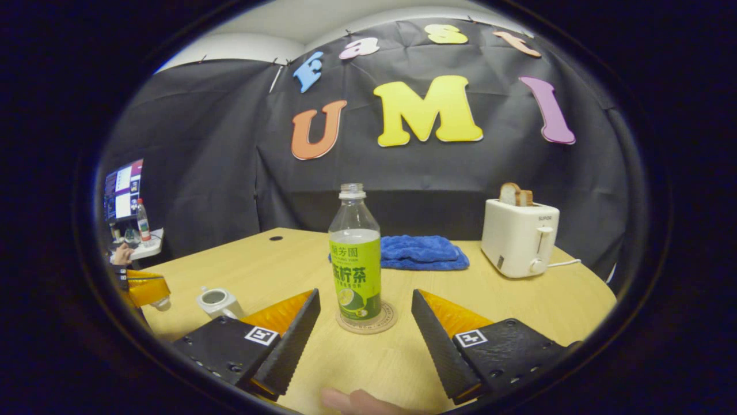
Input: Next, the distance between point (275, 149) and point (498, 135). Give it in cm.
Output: 101.7 cm
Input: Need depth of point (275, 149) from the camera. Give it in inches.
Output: I'd estimate 33.8 in.
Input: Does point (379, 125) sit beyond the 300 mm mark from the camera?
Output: yep
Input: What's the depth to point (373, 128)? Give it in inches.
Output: That's 24.5 in.
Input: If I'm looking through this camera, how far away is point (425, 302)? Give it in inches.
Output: It's about 4.6 in away.
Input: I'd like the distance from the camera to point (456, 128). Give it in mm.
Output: Point (456, 128) sits about 482 mm away.
